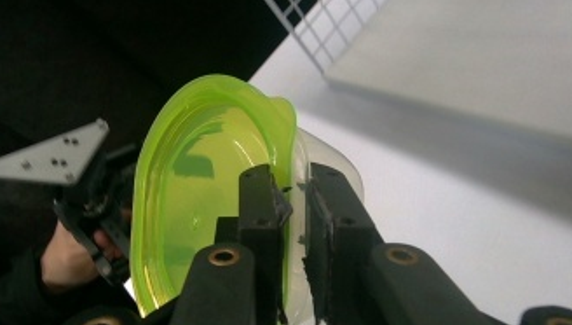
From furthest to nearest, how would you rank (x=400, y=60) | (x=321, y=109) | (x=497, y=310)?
(x=321, y=109)
(x=400, y=60)
(x=497, y=310)

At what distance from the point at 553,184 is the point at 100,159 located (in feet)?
1.03

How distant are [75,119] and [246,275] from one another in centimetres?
121.9

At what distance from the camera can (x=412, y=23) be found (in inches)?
13.98

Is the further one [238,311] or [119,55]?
[119,55]

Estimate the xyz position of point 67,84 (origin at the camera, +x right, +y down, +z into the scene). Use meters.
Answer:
(-0.641, -0.228, 1.064)

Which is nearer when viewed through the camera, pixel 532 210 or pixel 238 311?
pixel 238 311

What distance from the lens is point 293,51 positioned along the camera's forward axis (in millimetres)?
488

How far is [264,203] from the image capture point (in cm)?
9.2

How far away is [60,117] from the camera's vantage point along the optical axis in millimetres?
1076

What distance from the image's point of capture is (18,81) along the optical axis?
0.99 m

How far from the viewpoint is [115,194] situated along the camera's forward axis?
319 mm

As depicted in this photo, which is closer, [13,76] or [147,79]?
[13,76]

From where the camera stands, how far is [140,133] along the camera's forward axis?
4.024 feet

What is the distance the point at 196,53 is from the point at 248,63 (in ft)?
0.61

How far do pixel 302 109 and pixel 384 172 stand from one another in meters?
0.14

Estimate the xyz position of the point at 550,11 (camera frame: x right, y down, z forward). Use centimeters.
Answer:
(17.9, -10.2, 27.5)

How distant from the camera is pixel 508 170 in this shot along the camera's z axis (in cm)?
24.3

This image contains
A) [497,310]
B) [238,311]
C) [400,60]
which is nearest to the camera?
[238,311]

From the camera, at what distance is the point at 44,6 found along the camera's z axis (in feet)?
3.21

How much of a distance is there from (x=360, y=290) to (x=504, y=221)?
0.608 feet

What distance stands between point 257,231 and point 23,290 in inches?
15.00

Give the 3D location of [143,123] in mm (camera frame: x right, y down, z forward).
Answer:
(-470, -130, 1222)
